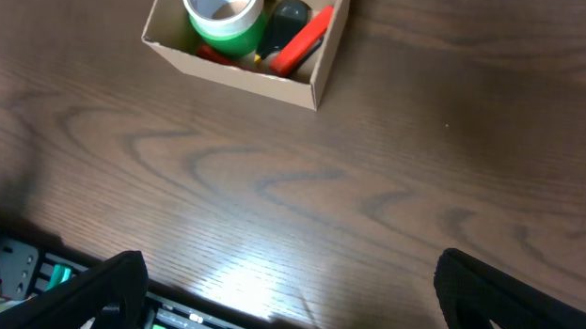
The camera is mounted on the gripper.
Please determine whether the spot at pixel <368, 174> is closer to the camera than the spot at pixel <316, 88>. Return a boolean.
false

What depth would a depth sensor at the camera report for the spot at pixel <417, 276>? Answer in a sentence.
It's 35.4 centimeters away.

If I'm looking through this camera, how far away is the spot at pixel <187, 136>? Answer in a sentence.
That's 40.3 centimeters.

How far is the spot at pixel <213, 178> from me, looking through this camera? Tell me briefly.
39.4 centimeters from the camera.

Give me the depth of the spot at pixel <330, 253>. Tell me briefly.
Around 36.8 centimeters.

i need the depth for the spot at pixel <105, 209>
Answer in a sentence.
The spot at pixel <105, 209> sits about 40.7 centimeters away.

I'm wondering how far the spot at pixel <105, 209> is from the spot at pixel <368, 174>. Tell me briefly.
roughly 34.9 centimeters

